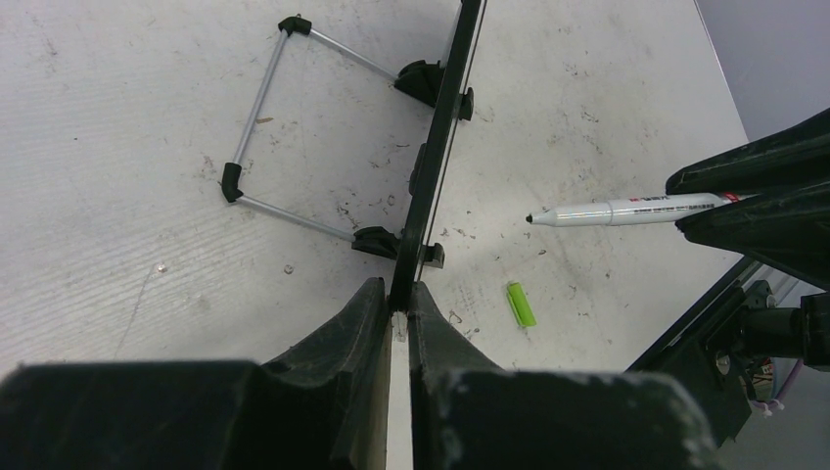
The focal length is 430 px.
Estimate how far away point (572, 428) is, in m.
0.032
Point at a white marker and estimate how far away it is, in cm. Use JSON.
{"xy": [635, 211], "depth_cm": 15.5}
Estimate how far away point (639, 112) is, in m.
0.536
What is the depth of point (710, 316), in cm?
52.8
